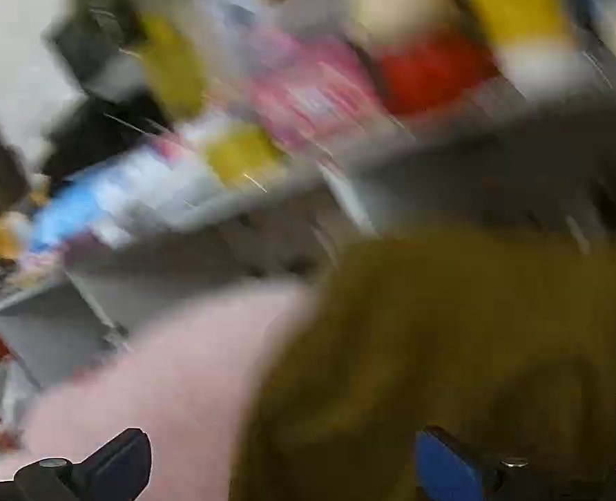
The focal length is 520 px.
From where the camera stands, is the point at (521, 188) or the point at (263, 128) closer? point at (263, 128)
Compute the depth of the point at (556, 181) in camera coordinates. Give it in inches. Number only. 17.4
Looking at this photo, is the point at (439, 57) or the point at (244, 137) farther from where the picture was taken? point at (244, 137)
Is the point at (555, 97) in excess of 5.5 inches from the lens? Yes
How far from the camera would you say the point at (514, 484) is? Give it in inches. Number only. 3.3
